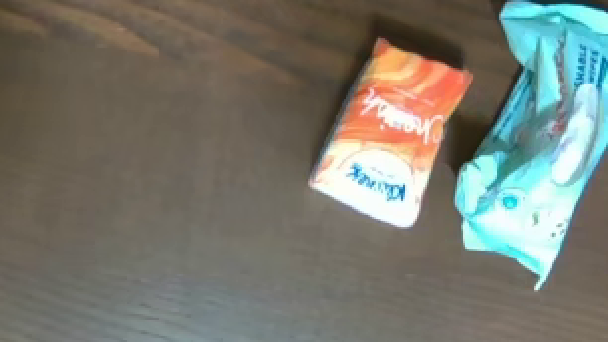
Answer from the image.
- Sweeping your gaze up the frame from its lower edge, which would you notice first, the teal wrapper packet near x=591, y=54 or the little orange packet near x=378, y=154?
- The little orange packet.
- If the image were flipped so that left becomes right, which side of the teal wrapper packet near x=591, y=54 would the little orange packet near x=378, y=154 be on, left or right?
- Right.
- In a copy of this image mirrored top-to-bottom, is the little orange packet near x=378, y=154 to the left or right of the teal wrapper packet near x=591, y=54?
- Left.
